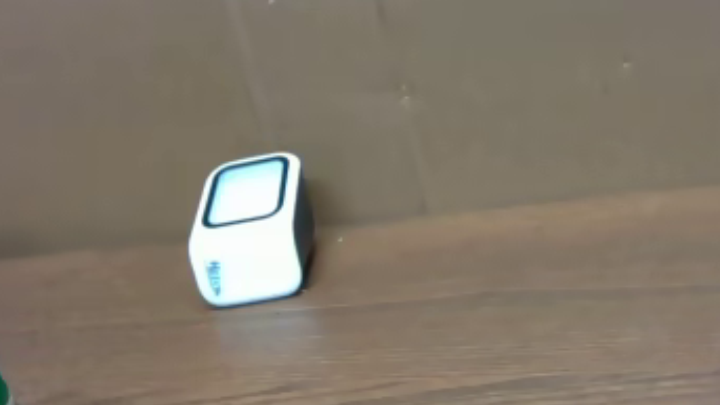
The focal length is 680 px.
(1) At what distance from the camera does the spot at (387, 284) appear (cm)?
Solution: 54.6 centimetres.
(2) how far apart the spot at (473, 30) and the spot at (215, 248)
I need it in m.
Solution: 0.281 metres.
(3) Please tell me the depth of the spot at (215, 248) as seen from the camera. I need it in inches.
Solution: 22.0 inches.
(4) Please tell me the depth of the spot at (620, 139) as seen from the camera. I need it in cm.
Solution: 57.9 centimetres.
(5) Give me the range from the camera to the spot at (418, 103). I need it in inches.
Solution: 24.4 inches.
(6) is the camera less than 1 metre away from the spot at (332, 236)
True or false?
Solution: True.
